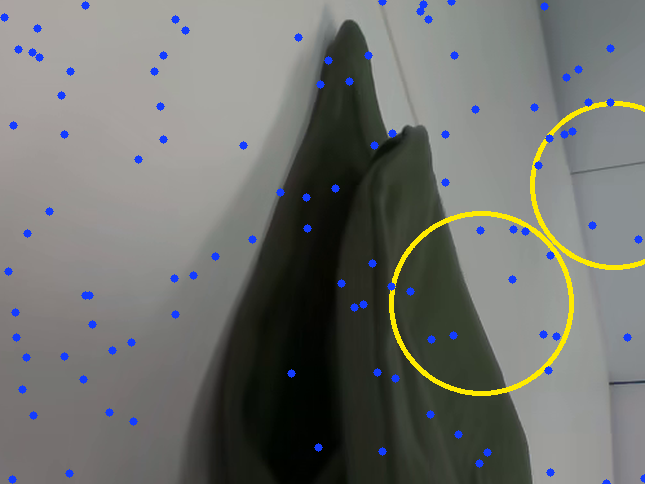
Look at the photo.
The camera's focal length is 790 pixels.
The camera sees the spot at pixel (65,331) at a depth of 14 centimeters.
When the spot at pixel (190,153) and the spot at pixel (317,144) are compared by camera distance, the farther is the spot at pixel (317,144).
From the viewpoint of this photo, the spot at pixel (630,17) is 87 centimeters away.
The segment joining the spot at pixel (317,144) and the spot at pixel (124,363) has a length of 11 centimeters.
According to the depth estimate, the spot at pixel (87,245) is 14 centimeters from the camera.
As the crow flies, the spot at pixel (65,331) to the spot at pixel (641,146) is 94 centimeters.
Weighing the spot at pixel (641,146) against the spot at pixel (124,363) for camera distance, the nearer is the spot at pixel (124,363).
